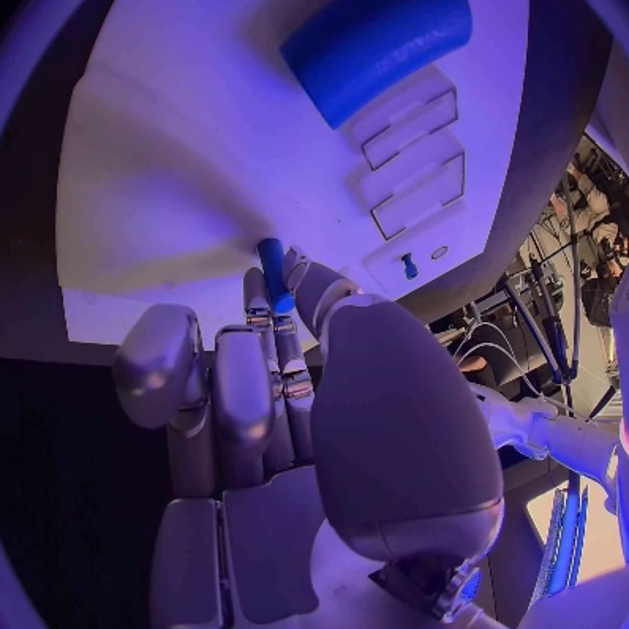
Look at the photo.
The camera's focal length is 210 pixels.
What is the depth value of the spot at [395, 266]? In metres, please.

0.232 metres from the camera.

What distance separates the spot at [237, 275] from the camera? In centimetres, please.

Depth: 17.1 centimetres.

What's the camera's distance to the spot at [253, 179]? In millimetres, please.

About 109 millimetres.

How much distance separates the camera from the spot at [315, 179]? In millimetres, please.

Close to 121 millimetres.

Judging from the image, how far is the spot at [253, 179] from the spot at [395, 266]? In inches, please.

7.0 inches

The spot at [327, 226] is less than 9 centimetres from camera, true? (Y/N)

N

